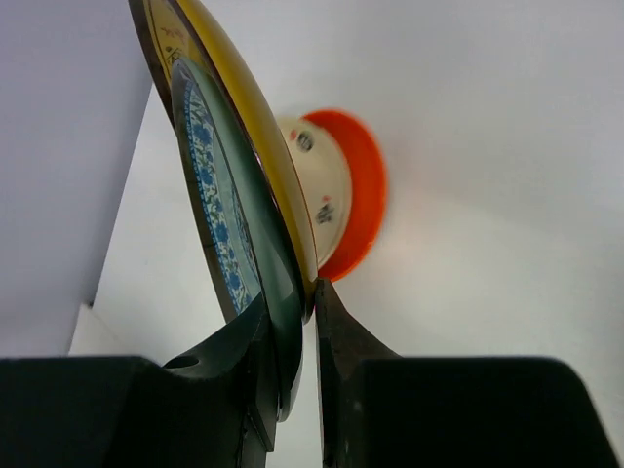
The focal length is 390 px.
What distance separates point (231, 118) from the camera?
0.107m

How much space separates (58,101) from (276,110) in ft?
0.999

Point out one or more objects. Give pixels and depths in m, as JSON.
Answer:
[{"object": "blue plate", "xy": [210, 185], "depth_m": 0.187}]

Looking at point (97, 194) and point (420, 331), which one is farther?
point (97, 194)

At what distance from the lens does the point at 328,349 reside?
0.080 metres

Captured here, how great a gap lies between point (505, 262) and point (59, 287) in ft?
2.015

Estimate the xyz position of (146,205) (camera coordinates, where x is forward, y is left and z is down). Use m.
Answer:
(0.521, 0.227, -0.043)

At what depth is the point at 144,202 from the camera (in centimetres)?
52.3

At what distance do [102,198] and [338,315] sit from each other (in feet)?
1.917

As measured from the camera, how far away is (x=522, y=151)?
0.268 m

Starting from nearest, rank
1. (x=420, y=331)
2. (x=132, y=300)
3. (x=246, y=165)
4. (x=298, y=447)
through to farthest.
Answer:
(x=246, y=165)
(x=420, y=331)
(x=298, y=447)
(x=132, y=300)

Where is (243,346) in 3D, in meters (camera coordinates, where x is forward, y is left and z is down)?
(0.082, 0.015, 0.023)

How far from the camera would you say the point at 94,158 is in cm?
54.9

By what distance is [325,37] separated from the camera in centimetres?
37.5

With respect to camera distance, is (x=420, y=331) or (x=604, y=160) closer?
(x=604, y=160)

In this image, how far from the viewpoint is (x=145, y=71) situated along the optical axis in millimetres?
552

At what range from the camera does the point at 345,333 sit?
0.090 m

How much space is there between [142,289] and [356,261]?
13.27 inches
